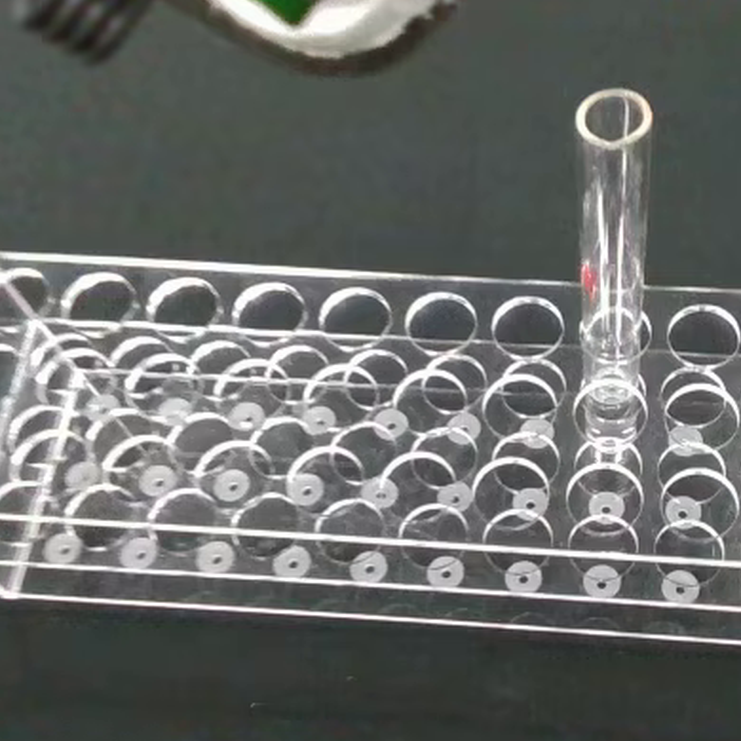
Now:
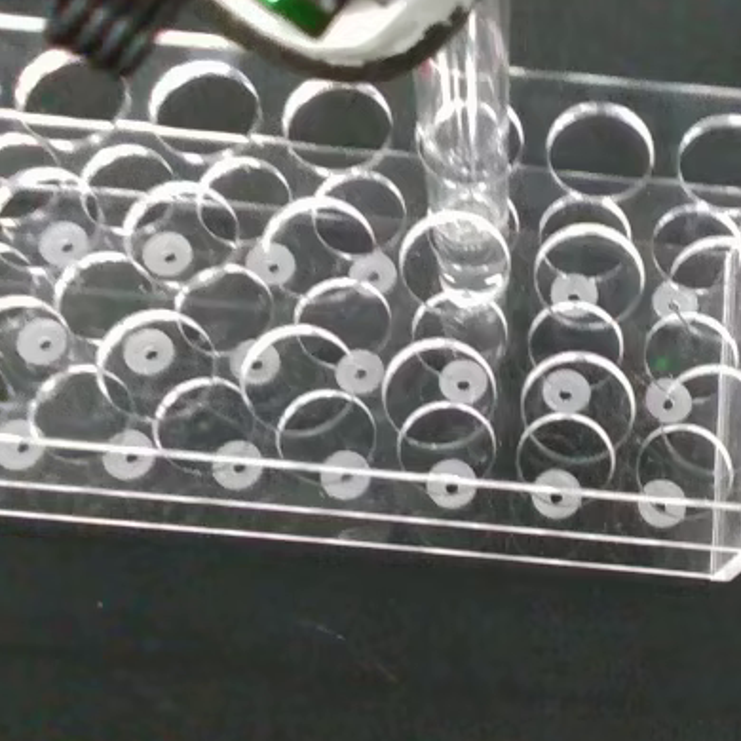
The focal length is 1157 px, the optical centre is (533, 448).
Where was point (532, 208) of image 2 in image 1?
[656, 379]
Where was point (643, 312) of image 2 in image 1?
[737, 453]
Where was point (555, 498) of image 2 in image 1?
[679, 590]
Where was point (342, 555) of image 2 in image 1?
[520, 636]
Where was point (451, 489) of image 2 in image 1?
[601, 585]
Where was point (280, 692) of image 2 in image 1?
[481, 740]
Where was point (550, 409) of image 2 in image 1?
[672, 522]
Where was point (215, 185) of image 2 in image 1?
[419, 375]
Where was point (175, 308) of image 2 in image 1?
[394, 463]
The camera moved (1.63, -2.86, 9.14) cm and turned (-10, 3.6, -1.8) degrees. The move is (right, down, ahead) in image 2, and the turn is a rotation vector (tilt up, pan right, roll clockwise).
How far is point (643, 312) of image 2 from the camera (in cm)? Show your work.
In image 1: (737, 453)
Lens distortion: small
Corrected for the turn = (737, 453) rotated by (10, -3.6, 1.8) degrees = (668, 255)
Disparity in y = 255 − 312 = -57 px
Pixels from centre = 255 − 448 = -193 px
Depth = (focal length × move down − pixels from centre × move ahead) ÷ disparity = (1157 × (-2.86) − (-193) × 9.14) ÷ (-57) = (-3309.02 − (-1764.02)) ÷ (-57) = -1545 ÷ (-57) = 27.1 cm
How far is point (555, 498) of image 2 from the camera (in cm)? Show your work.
In image 1: (679, 590)
Lens distortion: small
Corrected for the turn = (679, 590) rotated by (10, -3.6, 1.8) degrees = (603, 390)
Disparity in y = 390 − 498 = -108 px
Pixels from centre = 390 − 448 = -58 px
Depth = (focal length × move down − pixels from centre × move ahead) ÷ disparity = (1157 × (-2.86) − (-58) × 9.14) ÷ (-108) = (-3309.02 − (-530.12)) ÷ (-108) = -2778.9 ÷ (-108) = 25.7 cm
